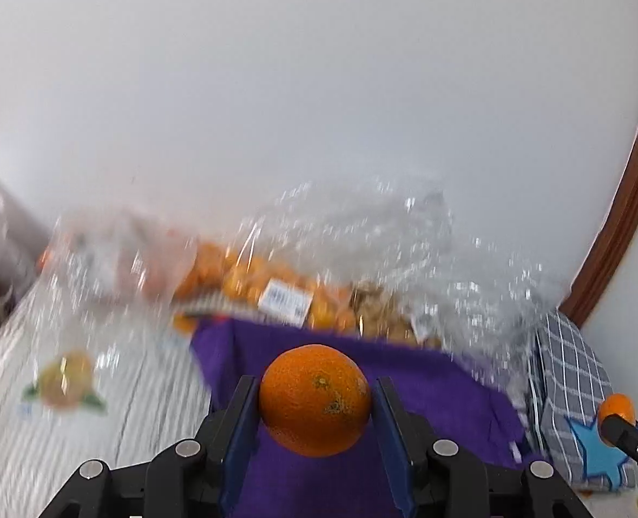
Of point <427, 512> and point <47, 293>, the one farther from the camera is point <47, 293>.
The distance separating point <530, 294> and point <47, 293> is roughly 48.9cm.
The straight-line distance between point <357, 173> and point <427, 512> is 43.3cm.
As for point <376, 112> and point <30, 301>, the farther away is point <376, 112>.
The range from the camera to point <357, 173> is 45.1cm.
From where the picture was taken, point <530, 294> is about 31.3cm away.
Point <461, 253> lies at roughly 39.6cm from the camera.
